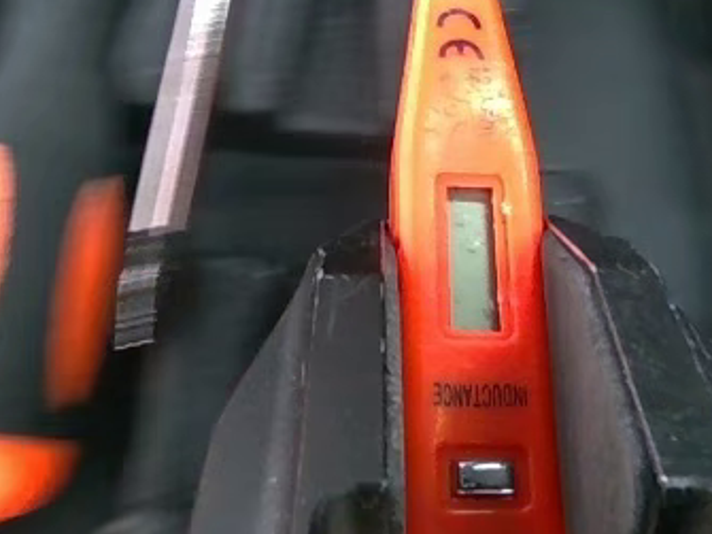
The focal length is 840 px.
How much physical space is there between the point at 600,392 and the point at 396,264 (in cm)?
2.5

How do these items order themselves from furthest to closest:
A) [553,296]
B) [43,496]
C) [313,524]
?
[43,496], [553,296], [313,524]

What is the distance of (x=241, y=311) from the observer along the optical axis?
110 mm

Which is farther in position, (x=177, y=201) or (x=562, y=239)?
(x=177, y=201)

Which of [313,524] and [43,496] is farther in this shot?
[43,496]

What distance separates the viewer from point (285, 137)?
0.120m

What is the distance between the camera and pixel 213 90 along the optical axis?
4.59 inches

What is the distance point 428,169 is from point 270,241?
1.25 inches

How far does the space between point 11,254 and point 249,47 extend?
0.138 ft

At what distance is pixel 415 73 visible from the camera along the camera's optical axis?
9.6 centimetres

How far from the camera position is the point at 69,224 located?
0.109 m

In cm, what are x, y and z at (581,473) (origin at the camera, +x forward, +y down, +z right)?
(7.4, 1.8, 2.0)

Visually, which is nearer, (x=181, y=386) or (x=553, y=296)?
(x=553, y=296)

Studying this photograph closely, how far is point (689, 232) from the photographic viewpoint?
0.120 metres

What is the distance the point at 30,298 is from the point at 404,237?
4.8 centimetres

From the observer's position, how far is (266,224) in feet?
0.379

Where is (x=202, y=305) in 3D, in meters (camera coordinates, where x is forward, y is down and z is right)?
(0.111, 0.005, -0.020)

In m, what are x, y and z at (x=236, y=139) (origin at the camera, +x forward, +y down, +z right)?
(0.119, -0.018, -0.017)

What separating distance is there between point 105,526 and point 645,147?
90mm

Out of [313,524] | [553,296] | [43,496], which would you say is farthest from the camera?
[43,496]

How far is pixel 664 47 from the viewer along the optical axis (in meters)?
0.127

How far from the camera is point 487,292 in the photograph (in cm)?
8.6

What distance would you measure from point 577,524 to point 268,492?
1.21 inches
